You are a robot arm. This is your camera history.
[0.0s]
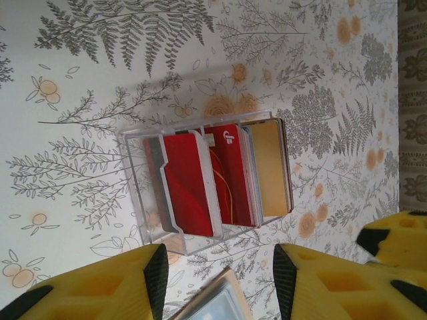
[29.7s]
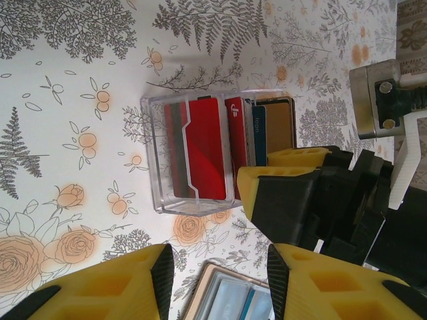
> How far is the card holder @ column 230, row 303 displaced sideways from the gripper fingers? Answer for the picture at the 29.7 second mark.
Right by 0.014 meters
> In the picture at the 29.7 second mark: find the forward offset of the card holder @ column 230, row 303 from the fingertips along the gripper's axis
0.123 meters
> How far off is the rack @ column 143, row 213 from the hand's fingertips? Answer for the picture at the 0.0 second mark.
0.154 meters
